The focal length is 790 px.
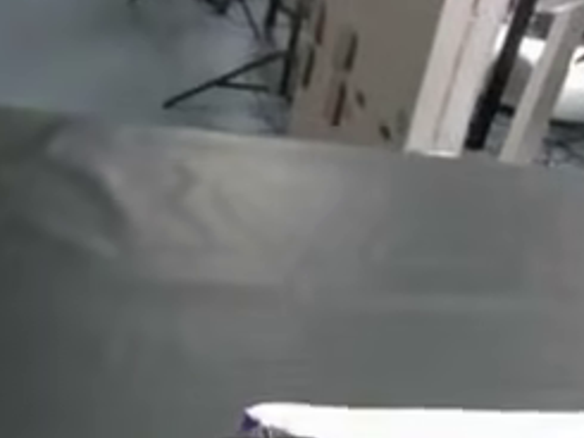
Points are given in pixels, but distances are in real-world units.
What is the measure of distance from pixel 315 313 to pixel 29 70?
2.37 meters

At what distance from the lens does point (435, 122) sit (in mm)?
1411

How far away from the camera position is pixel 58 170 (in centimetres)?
49.8

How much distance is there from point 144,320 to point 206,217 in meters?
0.11

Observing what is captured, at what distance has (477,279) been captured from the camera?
1.624ft

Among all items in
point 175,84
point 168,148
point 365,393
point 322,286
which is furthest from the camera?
point 175,84

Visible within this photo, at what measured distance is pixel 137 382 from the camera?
0.36 metres

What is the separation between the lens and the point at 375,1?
1.59 metres

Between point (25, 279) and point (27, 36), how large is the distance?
2611mm

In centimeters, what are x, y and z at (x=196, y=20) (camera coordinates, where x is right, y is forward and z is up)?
(-40.4, 329.0, 82.3)

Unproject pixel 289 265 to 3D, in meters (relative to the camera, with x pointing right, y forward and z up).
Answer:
(-0.002, 0.463, -0.028)

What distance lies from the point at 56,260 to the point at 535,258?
311mm

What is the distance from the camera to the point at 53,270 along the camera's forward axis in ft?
1.36

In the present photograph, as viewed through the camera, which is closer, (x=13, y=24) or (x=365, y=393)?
(x=365, y=393)

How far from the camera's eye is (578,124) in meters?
3.04

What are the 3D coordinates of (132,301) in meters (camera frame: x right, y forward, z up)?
(-0.085, 0.407, -0.043)

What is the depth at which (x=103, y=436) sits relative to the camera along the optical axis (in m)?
0.33

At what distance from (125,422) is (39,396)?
0.132 ft

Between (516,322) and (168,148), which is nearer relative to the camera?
(516,322)

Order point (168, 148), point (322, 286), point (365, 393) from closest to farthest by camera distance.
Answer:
1. point (365, 393)
2. point (322, 286)
3. point (168, 148)

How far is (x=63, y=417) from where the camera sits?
330 millimetres

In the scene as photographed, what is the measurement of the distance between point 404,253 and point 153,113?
207.6cm
